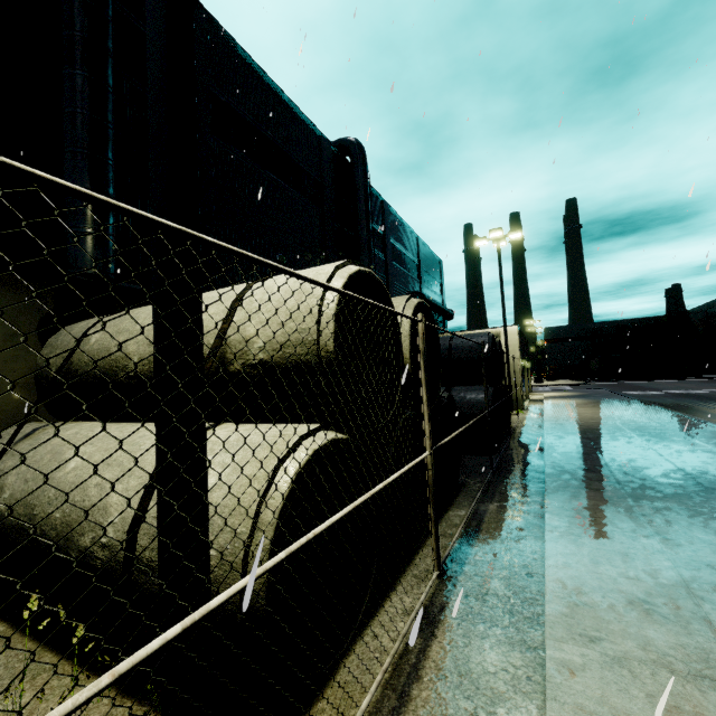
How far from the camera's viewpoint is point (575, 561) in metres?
4.11

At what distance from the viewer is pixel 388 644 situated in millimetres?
3193

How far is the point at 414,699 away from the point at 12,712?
2656 mm

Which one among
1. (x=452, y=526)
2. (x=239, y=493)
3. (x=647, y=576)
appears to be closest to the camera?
(x=239, y=493)

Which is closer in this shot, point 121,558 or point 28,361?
point 121,558

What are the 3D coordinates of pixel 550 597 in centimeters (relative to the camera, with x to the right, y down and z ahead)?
(187, 233, 347)

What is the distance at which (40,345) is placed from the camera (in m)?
7.59

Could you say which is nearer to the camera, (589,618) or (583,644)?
(583,644)

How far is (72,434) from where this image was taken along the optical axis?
174 inches

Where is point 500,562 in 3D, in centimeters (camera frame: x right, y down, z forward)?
(179, 256, 449)

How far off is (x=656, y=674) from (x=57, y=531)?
5.04 meters

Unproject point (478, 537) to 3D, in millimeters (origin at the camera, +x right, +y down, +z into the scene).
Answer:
(1736, 2592, 5168)

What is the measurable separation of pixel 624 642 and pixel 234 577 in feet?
10.2

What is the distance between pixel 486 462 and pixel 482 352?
302 cm

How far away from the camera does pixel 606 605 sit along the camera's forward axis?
10.9 ft

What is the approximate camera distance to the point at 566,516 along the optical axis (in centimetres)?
537

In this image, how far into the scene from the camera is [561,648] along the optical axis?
2.84 metres

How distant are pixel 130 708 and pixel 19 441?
5.08 meters

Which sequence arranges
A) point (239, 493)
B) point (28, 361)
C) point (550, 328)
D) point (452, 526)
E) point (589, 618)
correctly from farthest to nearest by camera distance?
point (550, 328)
point (28, 361)
point (452, 526)
point (589, 618)
point (239, 493)

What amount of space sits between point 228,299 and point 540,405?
24.8 m

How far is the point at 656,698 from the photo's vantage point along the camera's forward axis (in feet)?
7.78

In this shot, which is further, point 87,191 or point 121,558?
point 121,558

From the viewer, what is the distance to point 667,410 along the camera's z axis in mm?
16484
